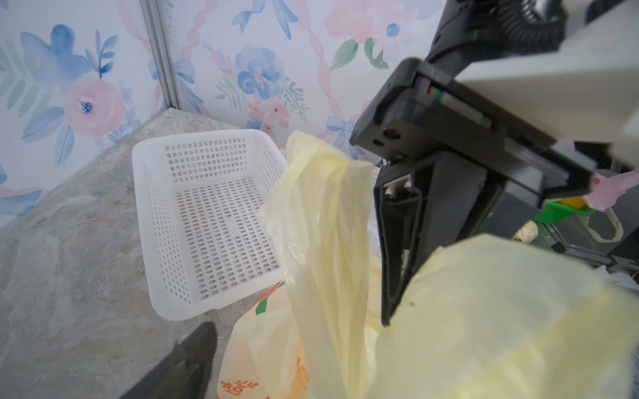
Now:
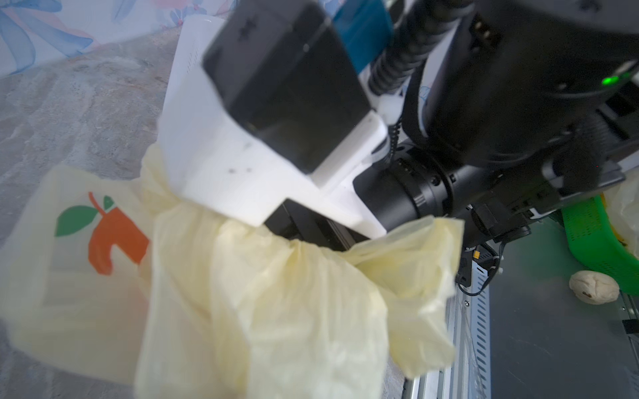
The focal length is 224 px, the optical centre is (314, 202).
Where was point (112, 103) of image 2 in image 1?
[81, 244]
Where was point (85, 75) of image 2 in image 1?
[45, 228]
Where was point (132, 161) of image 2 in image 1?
[118, 291]
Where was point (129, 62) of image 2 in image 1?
[84, 198]
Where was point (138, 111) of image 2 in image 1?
[108, 241]
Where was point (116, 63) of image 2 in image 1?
[71, 203]
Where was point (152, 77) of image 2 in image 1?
[111, 204]
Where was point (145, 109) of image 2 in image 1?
[113, 237]
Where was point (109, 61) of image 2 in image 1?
[64, 205]
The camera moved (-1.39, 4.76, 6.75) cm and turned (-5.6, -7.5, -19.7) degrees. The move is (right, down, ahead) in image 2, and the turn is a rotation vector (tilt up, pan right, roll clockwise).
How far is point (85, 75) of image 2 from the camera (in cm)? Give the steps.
In image 1: (45, 228)
Lens distortion: small, but non-square pixels can throw off triangulation
Depth by eye: about 36.2 cm
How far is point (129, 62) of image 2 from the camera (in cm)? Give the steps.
In image 1: (84, 198)
Lens distortion: small, but non-square pixels can throw off triangulation
Depth by eye: about 40.4 cm
